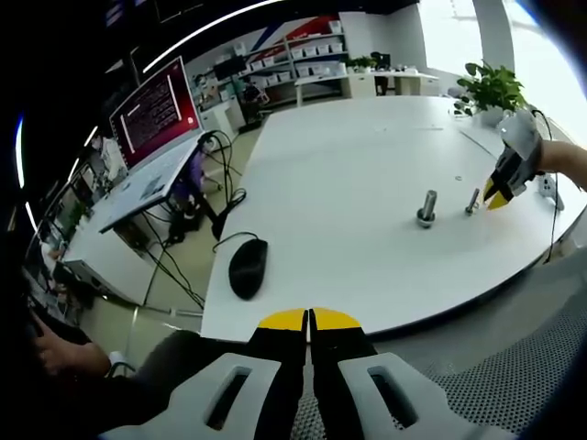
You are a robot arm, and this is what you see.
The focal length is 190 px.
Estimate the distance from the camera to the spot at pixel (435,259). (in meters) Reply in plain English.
Maybe 0.254 m.

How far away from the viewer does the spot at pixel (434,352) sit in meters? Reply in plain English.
The depth is 0.168 m.

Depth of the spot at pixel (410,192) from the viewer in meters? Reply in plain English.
Looks like 0.363 m.

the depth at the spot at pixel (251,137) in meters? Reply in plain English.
The depth is 3.212 m.

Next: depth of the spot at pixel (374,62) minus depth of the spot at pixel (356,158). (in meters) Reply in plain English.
It's 1.845 m deeper.

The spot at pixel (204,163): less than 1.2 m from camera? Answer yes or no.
No

